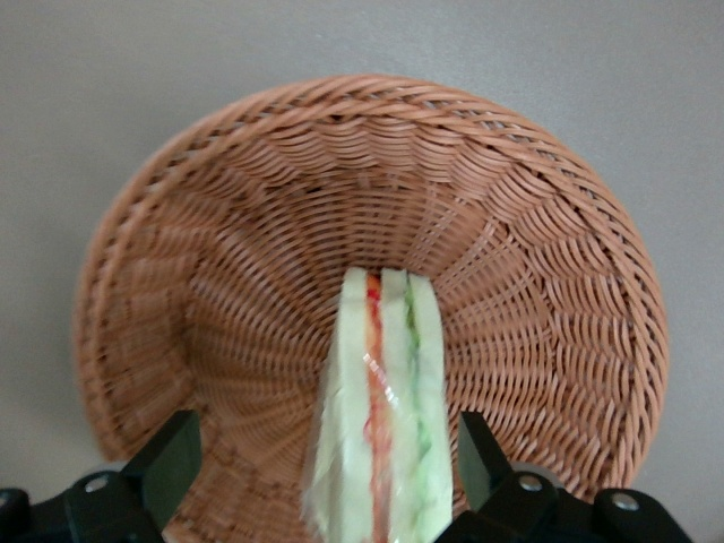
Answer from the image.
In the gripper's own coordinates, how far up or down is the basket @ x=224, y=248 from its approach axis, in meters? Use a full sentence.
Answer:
For the arm to point straight at the basket @ x=224, y=248, its up/down shift in the gripper frame is 0.054 m up.
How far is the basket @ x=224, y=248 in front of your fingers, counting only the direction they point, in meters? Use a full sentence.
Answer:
The forward offset of the basket @ x=224, y=248 from the gripper's fingertips along the tool axis is 0.096 m.
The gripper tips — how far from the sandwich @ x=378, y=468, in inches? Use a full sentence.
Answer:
The Euclidean distance from the gripper fingertips to the sandwich @ x=378, y=468 is 1.5 in.
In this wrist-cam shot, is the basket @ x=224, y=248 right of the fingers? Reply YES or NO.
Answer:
NO
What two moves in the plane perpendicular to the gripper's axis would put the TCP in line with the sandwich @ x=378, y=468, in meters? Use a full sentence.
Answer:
The alignment correction needed for the sandwich @ x=378, y=468 in the end effector's frame is 0.018 m to the right and 0.030 m down.
